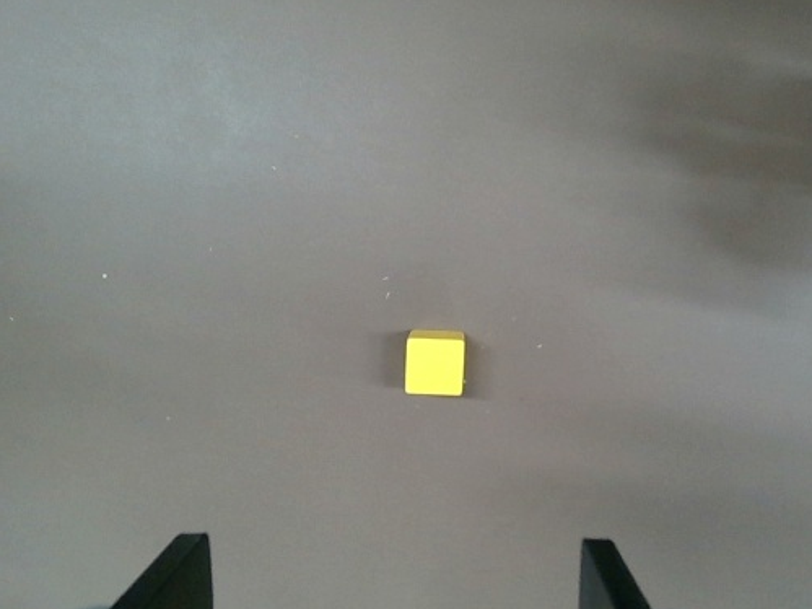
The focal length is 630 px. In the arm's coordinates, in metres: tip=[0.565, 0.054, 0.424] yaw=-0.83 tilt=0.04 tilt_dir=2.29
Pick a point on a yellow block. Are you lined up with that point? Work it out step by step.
Yellow block: pixel (433, 350)
Spot straight below the gripper: (443, 344)
Gap right in the picture: about -0.008 m
Gap up in the picture: about -0.005 m
Picture right, in the arm's axes = (cos(yaw), sin(yaw)) = (cos(-0.83), sin(-0.83)) = (0.675, -0.738)
Picture up, in the arm's axes = (-sin(yaw), cos(yaw)) = (0.738, 0.675)
Move = gap right * picture right + gap up * picture up = -0.008 * (0.675, -0.738) + (-0.005) * (0.738, 0.675) = (-0.009, 0.003) m
New position = tip + move = (0.565, 0.054) + (-0.009, 0.003) = (0.556, 0.057) m
Length of the move = sqrt((-0.009)^2 + 0.003^2) = 0.009 m
Lined up (within 0.02 m)? 0.009 < 0.02, so yes
